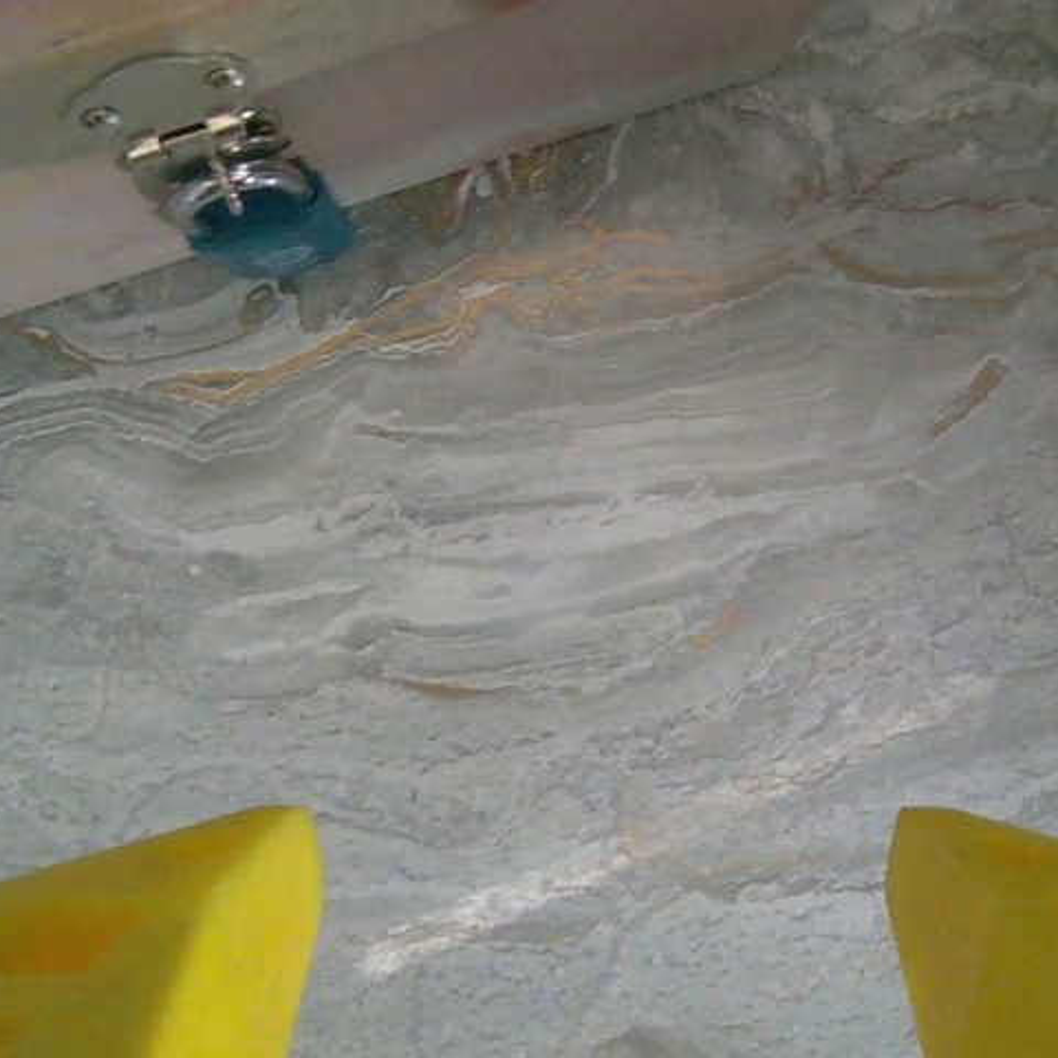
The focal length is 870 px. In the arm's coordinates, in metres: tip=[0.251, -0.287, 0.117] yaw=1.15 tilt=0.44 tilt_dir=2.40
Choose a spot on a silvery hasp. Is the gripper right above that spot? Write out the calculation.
Silvery hasp: pixel (186, 133)
Going straight down, the gripper lands at: (537, 672)
Offset right in the image ≈ -0.047 m
Offset up in the image ≈ 0.081 m
Image right, in the arm's axes = (cos(yaw), sin(yaw)) = (cos(1.15), sin(1.15)) = (0.408, 0.913)
Image up, in the arm's axes = (-sin(yaw), cos(yaw)) = (-0.913, 0.408)
Move = offset right × image right + offset up × image up = -0.047 × (0.408, 0.913) + 0.081 × (-0.913, 0.408) = (-0.093, -0.010) m
Goal = tip + move = (0.251, -0.287) + (-0.093, -0.010) = (0.158, -0.297) m
Length of the move = √((-0.093)² + (-0.010)²) = 0.094 m
Lined up (within 0.02 m)? 0.094 ≥ 0.02, so no
